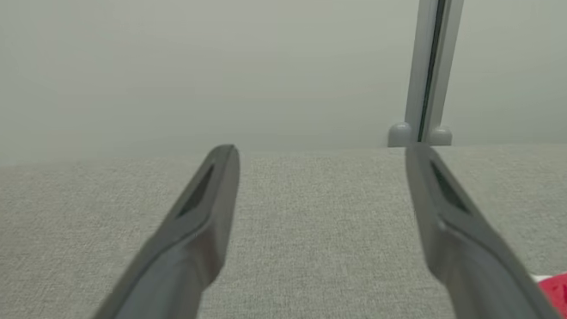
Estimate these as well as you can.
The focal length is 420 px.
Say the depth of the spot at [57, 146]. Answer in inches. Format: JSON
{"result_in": 29.6}
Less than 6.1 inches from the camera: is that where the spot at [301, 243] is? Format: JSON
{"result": false}
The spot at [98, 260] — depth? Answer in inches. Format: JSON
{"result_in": 11.2}
